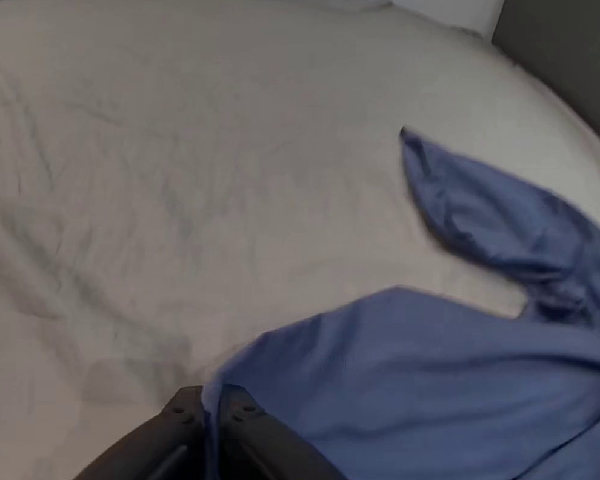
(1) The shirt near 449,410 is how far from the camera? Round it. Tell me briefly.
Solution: That's 0.17m.
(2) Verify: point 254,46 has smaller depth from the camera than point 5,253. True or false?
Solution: false
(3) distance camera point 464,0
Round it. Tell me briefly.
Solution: Estimated at 1.11m.
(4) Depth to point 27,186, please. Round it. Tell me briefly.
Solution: Around 0.19m.
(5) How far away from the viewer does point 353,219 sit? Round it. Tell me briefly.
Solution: 0.25m, roughly.
